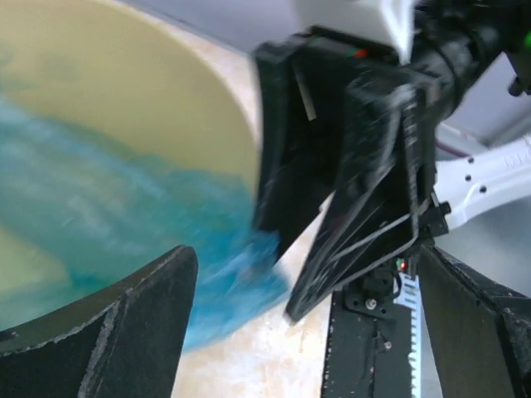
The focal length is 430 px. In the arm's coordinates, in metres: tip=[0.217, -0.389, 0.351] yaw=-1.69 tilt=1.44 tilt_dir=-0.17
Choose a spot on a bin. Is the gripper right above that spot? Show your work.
Bin: pixel (76, 63)
Where the gripper would land: (246, 319)
Offset right in the image ~ -0.120 m
Offset up in the image ~ 0.161 m
Image right, in the arm's axes = (cos(yaw), sin(yaw)) = (cos(-1.69), sin(-1.69)) = (-0.119, -0.993)
Image up, in the arm's axes = (-sin(yaw), cos(yaw)) = (0.993, -0.119)
Move = offset right * image right + offset up * image up = -0.120 * (-0.119, -0.993) + 0.161 * (0.993, -0.119) = (0.174, 0.100) m
Goal = tip + move = (0.217, -0.389) + (0.174, 0.100) = (0.391, -0.289) m
Length of the move = sqrt(0.174**2 + 0.100**2) = 0.201 m
Lined up (within 0.02 m)? 0.201 >= 0.02, so no
